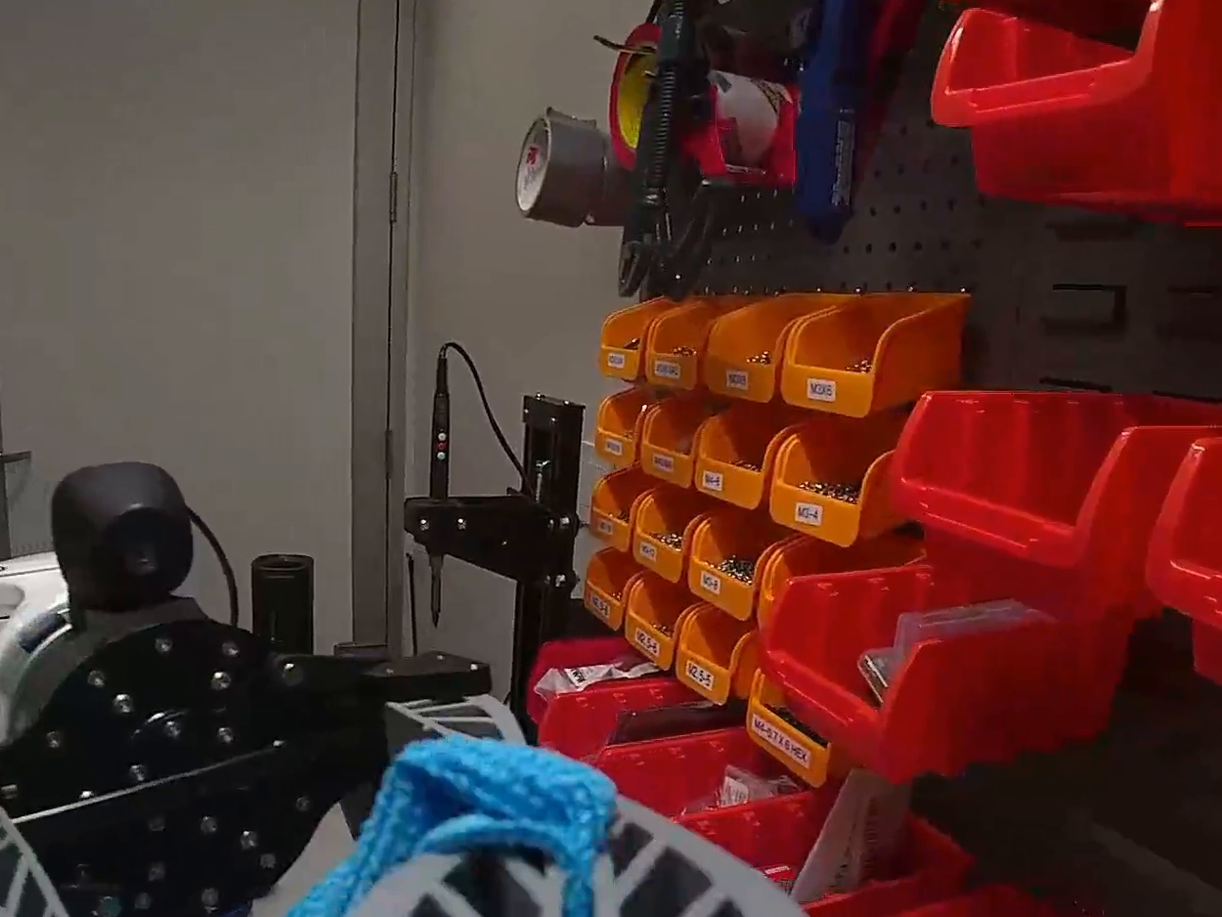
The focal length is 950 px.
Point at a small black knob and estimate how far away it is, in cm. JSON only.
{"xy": [117, 520], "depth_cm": 22.8}
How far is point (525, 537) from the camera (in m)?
0.82
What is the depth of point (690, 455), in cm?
72.5
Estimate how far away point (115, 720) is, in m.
0.22
